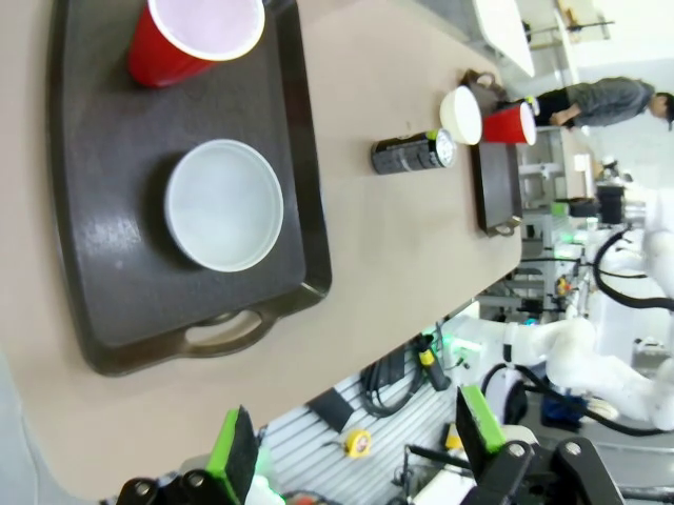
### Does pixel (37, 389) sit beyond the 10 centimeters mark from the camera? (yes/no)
Yes.

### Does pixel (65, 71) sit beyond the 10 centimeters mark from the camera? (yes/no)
Yes.

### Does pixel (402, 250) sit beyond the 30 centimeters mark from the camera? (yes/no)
Yes.

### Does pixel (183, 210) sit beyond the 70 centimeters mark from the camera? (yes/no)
No.

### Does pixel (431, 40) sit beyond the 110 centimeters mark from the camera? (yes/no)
No.

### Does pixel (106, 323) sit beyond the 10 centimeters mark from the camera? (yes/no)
Yes.

